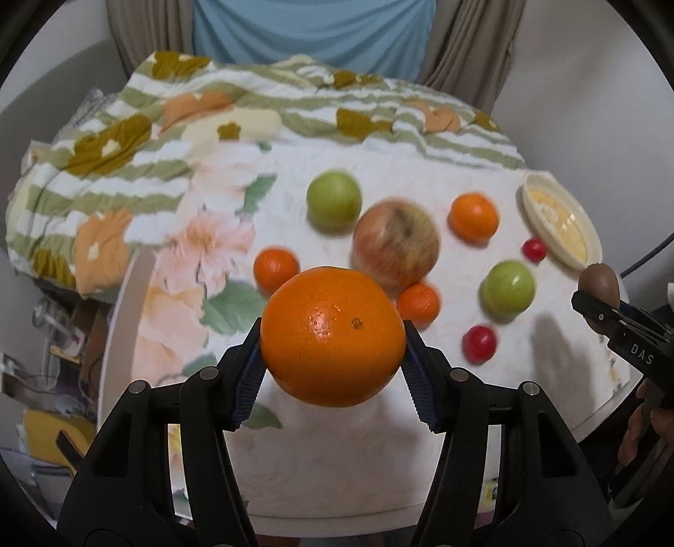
How far from the camera would you say the spot at (241, 416) is? [centimetres] Just the number. Answer: 7
which is deeper the spot at (161, 88) or the spot at (554, 239) Answer: spot at (161, 88)
The spot at (161, 88) from the spot at (241, 416), distance? [centimetres] Just the number. Answer: 107
